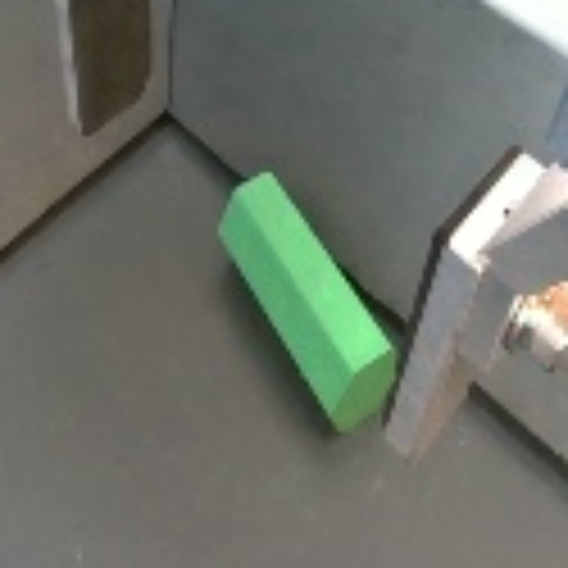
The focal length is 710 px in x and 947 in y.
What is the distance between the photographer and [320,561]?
303 mm

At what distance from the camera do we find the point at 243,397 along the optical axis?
0.34m

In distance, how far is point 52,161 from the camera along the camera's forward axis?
0.39 meters

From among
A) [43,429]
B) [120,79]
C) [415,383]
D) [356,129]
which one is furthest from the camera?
[356,129]

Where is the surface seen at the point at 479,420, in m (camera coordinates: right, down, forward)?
(0.092, 0.049, 0.348)

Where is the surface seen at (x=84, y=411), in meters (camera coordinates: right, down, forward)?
(-0.095, 0.045, 0.330)

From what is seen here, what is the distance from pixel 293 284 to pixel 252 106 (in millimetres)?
107

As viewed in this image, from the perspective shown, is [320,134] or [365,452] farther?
[320,134]

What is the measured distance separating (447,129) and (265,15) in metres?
0.12

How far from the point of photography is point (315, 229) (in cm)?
38.6

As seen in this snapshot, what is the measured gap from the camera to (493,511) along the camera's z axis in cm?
32.4

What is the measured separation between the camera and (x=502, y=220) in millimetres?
115

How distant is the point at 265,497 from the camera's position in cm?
31.6

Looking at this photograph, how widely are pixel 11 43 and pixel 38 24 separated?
0.70 inches

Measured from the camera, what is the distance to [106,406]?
0.33m

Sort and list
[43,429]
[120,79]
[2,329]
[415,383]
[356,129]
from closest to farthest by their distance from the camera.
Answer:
1. [415,383]
2. [120,79]
3. [43,429]
4. [2,329]
5. [356,129]

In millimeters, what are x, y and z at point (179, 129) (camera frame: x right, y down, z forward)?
(-64, -70, 437)

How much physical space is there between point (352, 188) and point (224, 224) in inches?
2.65

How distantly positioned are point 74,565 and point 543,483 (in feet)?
0.69

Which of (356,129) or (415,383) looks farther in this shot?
(356,129)

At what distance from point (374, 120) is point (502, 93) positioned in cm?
6.1

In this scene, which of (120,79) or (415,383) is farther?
(120,79)

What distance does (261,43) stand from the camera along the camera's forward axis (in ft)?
1.34
